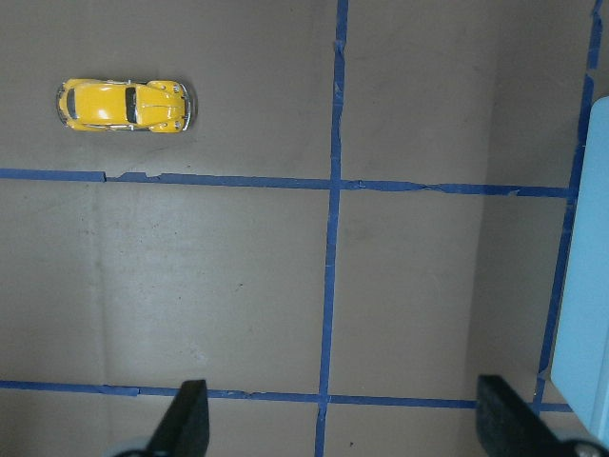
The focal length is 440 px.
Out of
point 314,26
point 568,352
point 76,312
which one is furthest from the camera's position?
point 76,312

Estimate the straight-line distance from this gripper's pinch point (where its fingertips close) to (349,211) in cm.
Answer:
30.0

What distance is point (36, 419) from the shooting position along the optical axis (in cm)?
50.9

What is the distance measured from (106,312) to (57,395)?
0.121m

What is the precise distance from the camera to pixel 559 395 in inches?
19.13

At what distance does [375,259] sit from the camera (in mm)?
459

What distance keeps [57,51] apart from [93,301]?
0.254 m

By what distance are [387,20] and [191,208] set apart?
26.2 cm

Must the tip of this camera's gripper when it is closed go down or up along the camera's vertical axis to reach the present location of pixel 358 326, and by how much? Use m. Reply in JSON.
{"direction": "down", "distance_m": 0.047}

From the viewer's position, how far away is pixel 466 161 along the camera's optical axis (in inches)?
17.17

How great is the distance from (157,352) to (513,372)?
0.391 meters

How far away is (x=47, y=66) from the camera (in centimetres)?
42.7

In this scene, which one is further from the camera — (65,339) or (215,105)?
(65,339)

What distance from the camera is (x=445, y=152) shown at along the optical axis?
1.427 feet

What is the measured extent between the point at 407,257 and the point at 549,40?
244 millimetres

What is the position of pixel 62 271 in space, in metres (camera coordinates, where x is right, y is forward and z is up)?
(-0.260, 0.470, -0.046)

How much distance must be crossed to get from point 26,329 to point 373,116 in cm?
43.7

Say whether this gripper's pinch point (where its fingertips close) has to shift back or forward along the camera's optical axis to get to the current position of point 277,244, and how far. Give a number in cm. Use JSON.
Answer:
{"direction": "forward", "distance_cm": 29.8}

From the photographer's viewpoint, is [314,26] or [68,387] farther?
[68,387]

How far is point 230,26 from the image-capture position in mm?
415

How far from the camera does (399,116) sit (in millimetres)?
429

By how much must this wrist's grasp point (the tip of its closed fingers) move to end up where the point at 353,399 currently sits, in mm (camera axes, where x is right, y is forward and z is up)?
(41, 335, -133)

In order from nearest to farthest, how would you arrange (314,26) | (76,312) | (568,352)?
(314,26), (568,352), (76,312)

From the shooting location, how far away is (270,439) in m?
0.507

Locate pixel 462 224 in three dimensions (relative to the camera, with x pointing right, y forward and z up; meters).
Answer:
(0.159, 0.450, 0.004)

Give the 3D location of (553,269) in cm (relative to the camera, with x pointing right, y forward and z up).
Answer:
(25.5, 45.7, -4.3)

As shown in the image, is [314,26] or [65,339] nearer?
[314,26]
